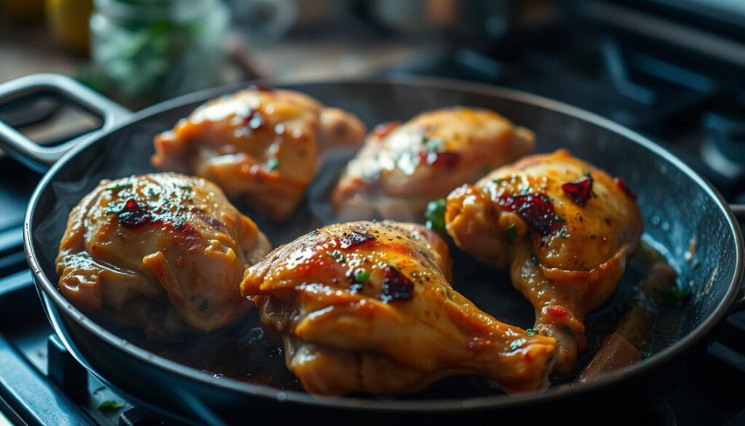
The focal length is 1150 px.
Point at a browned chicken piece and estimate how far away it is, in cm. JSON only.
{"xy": [383, 313], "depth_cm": 50.5}
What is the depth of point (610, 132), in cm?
71.5
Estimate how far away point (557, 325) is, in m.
0.567
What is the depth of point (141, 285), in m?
0.562
